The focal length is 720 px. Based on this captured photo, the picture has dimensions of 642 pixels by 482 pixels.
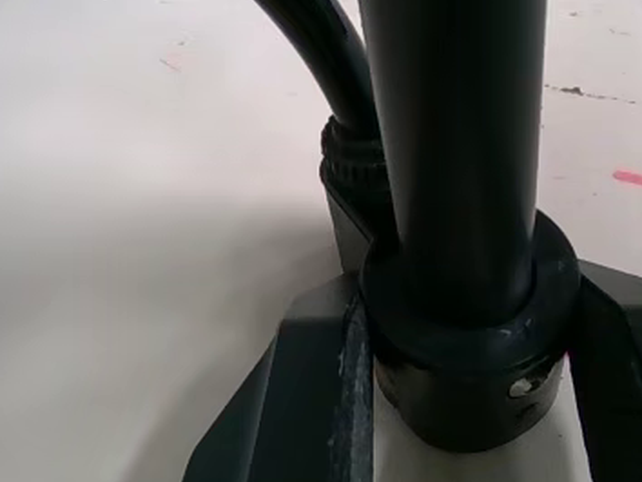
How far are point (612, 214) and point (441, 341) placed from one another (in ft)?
0.171

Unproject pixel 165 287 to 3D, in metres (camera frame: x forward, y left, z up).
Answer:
(0.116, 0.024, -0.007)

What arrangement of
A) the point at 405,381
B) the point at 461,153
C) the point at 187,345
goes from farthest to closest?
the point at 187,345, the point at 405,381, the point at 461,153

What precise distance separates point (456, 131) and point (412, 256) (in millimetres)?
20

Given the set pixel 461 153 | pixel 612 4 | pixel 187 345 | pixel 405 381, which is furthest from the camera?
pixel 612 4

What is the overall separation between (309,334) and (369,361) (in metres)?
0.013

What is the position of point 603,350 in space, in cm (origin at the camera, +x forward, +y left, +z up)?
(7.6, -3.1, -1.2)

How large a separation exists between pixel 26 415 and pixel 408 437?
0.181 feet

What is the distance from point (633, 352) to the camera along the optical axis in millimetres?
68

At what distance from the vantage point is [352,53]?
0.271 ft

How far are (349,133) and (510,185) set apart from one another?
0.026 metres

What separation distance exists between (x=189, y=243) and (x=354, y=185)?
4.1cm

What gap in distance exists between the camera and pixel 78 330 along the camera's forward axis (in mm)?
115

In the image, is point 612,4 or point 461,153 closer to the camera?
point 461,153

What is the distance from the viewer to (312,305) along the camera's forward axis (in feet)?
0.270

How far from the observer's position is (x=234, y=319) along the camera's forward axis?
0.111m

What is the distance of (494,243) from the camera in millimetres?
73

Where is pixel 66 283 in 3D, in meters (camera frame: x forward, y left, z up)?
(0.119, 0.041, -0.007)

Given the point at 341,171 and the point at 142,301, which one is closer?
the point at 341,171

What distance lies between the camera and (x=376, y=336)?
0.085 m

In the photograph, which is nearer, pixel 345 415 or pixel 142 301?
pixel 345 415

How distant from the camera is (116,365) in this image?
11.0 centimetres

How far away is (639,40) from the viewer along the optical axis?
0.460ft
